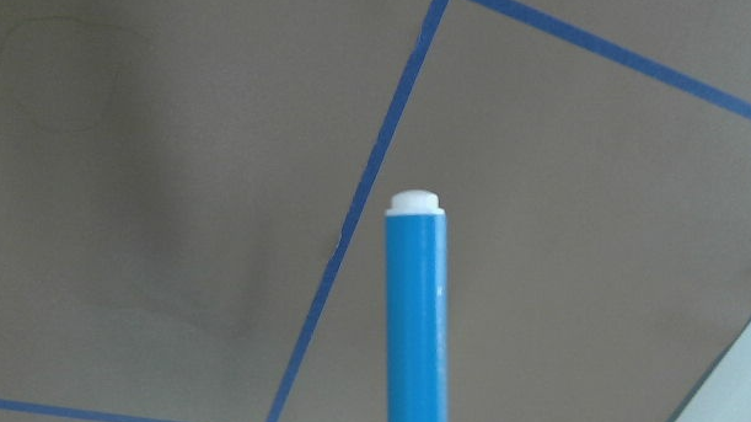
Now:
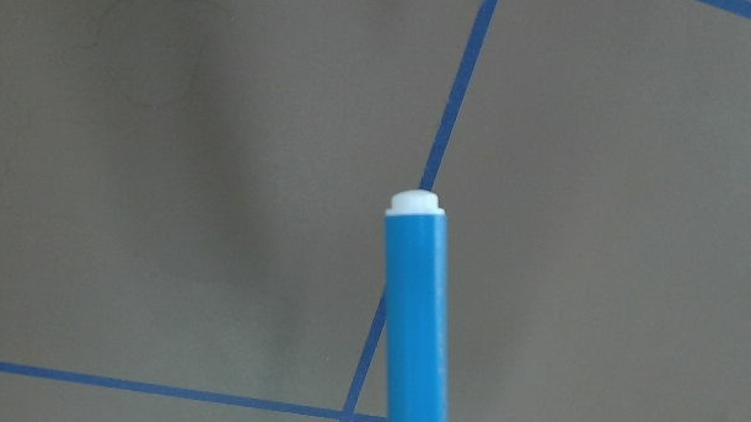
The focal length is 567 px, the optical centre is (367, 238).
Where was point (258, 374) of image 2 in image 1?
[175, 397]
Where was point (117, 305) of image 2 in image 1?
[23, 329]
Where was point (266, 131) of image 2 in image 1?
[185, 159]
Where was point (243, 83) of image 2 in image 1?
[162, 111]
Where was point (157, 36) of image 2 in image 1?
[68, 59]
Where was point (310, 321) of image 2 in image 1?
[229, 347]
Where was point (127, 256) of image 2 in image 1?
[34, 280]
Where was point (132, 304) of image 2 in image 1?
[39, 328]
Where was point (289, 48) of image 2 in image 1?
[210, 79]
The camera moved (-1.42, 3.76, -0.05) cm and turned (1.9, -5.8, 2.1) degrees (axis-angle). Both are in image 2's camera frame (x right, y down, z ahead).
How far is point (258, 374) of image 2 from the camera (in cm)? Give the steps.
Match in image 1: (175, 397)
Lens distortion: small
Without the rotation = (175, 397) rotated by (-1.9, 5.8, -2.1) degrees = (242, 419)
Shift in y = 419 − 374 = 45 px
Pixels from centre = 419 − 238 = 181 px
Depth = (focal length × move down − pixels from centre × move ahead) / shift = (567 × 3.76 − 181 × (-0.05)) / 45 = (2131.92 − (-9.05)) / 45 = 2140.97 / 45 = 47.6 cm
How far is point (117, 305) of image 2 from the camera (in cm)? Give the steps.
Match in image 1: (23, 329)
Lens distortion: small
Without the rotation = (23, 329) rotated by (-1.9, 5.8, -2.1) degrees = (99, 354)
Shift in y = 354 − 305 = 49 px
Pixels from centre = 354 − 238 = 116 px
Depth = (focal length × move down − pixels from centre × move ahead) / shift = (567 × 3.76 − 116 × (-0.05)) / 49 = (2131.92 − (-5.8)) / 49 = 2137.72 / 49 = 43.6 cm
